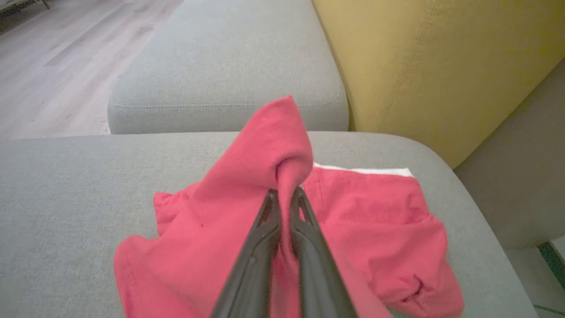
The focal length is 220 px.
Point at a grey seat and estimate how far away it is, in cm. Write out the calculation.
Position in the image: (236, 54)
Endpoints: (130, 67), (335, 64)
Apparent size = √((335 - 130)² + (67 - 64)²) = 205 px
Physical size ≈ 49.9 cm
Depth = focal length × physical size / apparent size = 220 × 49.9 / 205 = 53.6 cm
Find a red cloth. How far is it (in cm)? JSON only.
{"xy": [383, 232], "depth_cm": 19.2}
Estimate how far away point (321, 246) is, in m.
0.071
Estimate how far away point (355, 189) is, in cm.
23.3
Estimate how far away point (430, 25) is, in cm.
31.4
